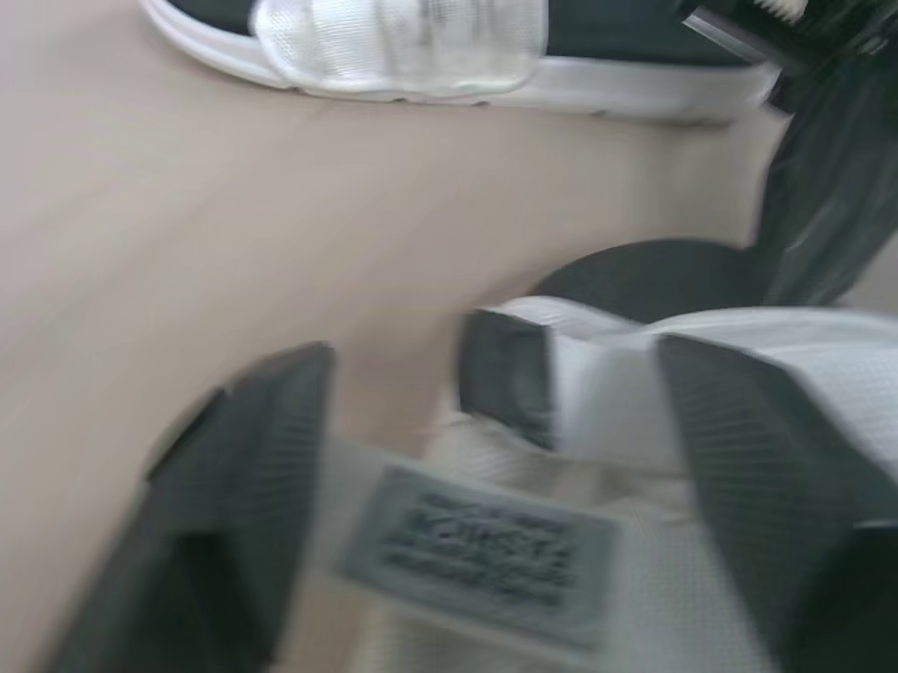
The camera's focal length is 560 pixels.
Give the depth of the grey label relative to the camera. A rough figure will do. 3 inches
